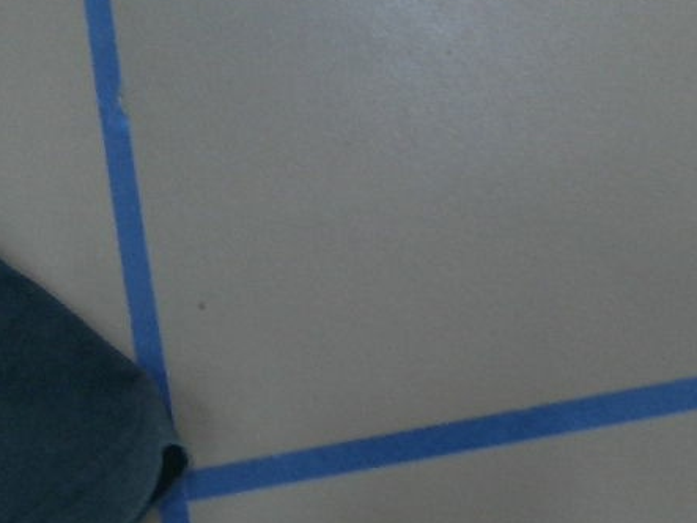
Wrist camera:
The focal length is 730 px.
1. how far away is the spot at x=688, y=271 from the camera in this shot
(in inches)
About 9.1 inches from the camera.
2. Compute the norm of the vector from the spot at x=239, y=222 to the spot at x=688, y=271. (in inches)
That's roughly 5.8 inches.
3. Estimate the camera's range to the spot at x=239, y=222. (in inches)
Roughly 9.9 inches.
4. how far the spot at x=674, y=298 from the spot at x=582, y=16
(in inches)
Looks like 3.9 inches.
5. Find the distance between the spot at x=582, y=16 and the camera. (in inches)
Estimated at 9.7 inches.
6. How far away from the viewer does the spot at x=677, y=497 sit in inches?
It's about 8.8 inches away.
